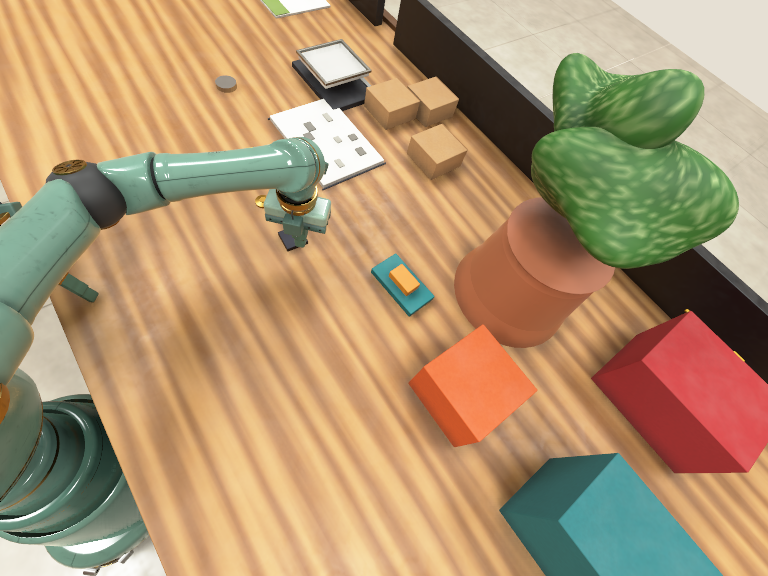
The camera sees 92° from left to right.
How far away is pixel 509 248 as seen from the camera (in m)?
0.653

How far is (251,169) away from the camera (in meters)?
0.543

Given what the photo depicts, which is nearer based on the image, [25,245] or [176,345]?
[25,245]

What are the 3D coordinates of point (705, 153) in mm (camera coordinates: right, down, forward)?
(2350, -983, 2722)

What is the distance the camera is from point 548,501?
544 millimetres

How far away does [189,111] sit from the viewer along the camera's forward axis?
93.3 cm

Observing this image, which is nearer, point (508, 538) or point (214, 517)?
point (214, 517)

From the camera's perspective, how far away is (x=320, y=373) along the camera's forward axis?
2.276 feet

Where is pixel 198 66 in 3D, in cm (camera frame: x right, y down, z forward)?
(-50.4, -60.2, 101.1)

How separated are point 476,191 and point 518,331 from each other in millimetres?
407

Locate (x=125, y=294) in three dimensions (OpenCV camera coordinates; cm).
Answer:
(-48.7, 1.2, 70.2)

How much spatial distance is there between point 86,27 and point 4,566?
1.613 meters

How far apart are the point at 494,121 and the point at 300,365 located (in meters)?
0.827

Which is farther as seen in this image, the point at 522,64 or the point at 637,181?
the point at 522,64

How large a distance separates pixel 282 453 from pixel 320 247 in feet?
1.361

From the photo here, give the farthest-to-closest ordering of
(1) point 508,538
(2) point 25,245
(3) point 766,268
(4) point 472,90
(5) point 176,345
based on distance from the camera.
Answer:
(3) point 766,268, (4) point 472,90, (5) point 176,345, (1) point 508,538, (2) point 25,245

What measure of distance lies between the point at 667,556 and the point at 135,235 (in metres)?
1.023

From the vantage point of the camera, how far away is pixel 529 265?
2.057 ft

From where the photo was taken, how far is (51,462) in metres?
0.706

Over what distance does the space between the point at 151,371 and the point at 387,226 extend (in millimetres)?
551

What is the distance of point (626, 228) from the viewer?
0.474 meters

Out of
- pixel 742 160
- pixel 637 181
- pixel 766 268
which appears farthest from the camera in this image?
pixel 742 160

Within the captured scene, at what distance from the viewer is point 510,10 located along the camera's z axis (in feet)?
10.536
